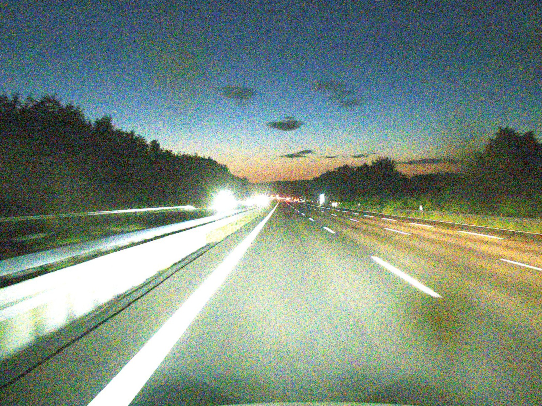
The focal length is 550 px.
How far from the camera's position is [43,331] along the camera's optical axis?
6.96 meters

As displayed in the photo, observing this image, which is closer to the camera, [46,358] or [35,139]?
[46,358]

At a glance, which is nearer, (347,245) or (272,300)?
(272,300)

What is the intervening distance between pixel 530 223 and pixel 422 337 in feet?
101

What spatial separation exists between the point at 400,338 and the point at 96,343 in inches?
132

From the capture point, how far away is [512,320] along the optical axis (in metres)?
7.27

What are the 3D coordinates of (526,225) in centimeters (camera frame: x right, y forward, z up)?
(1569, 3287, -135)

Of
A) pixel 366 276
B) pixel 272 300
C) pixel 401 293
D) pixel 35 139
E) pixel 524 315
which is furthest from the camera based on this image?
pixel 35 139

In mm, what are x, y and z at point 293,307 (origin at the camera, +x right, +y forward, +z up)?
(333, 7959, -1453)

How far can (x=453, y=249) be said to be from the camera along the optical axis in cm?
1818

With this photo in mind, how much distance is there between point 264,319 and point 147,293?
3091mm

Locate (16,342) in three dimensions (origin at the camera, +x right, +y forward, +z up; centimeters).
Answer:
(-263, 580, -138)

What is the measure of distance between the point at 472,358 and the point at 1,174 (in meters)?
57.4

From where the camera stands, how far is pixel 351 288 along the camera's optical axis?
9.88 meters

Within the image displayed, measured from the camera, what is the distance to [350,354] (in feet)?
18.2

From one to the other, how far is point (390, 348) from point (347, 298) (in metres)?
3.00

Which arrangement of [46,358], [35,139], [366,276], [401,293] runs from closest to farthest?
[46,358] → [401,293] → [366,276] → [35,139]

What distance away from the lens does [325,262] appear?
14.4 metres

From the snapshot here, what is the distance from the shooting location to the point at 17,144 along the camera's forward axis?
62997 millimetres

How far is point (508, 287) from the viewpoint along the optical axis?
10.0 metres

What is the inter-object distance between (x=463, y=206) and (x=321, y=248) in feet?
122

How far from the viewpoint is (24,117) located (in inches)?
2712

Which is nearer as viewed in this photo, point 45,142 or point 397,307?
point 397,307
